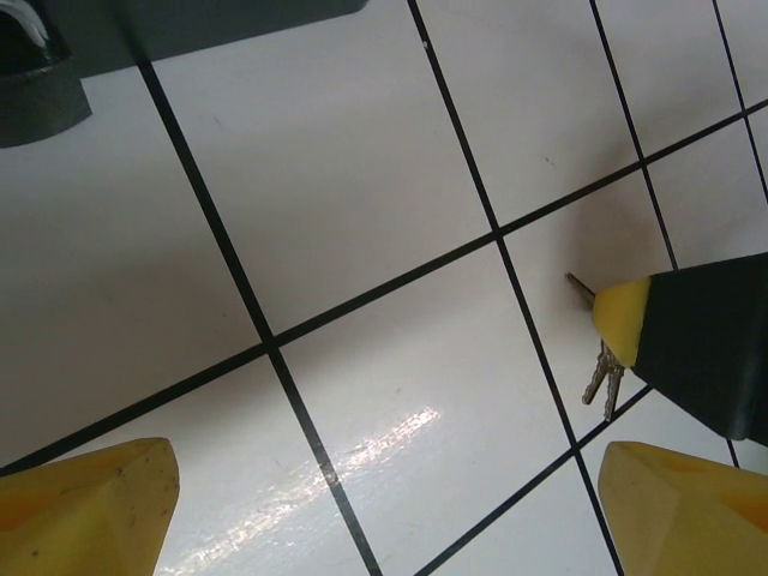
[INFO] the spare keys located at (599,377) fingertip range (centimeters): 15.2
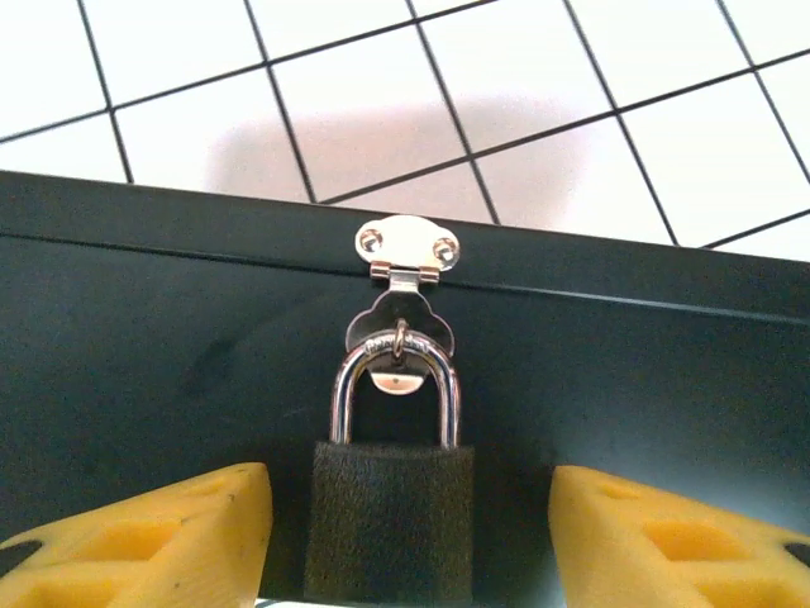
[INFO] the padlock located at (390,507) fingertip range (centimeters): 1.5
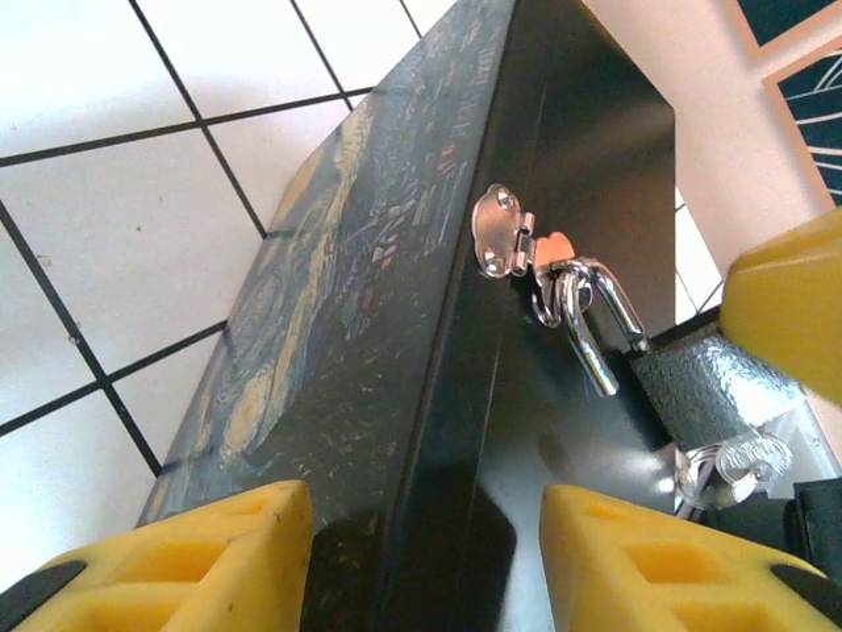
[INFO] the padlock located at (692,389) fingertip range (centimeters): 7.3
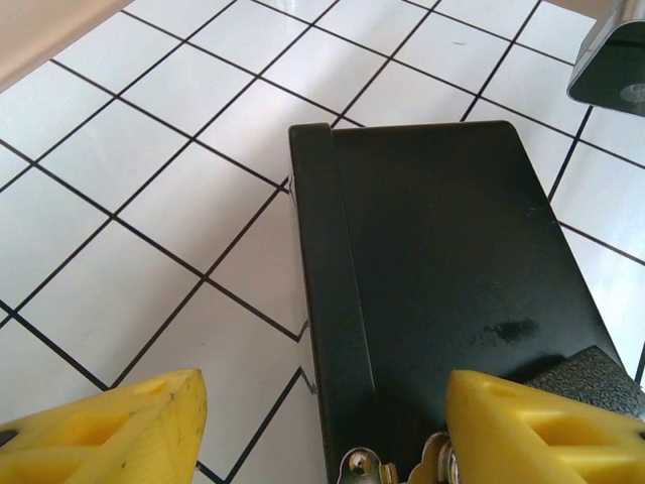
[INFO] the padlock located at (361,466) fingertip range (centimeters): 2.0
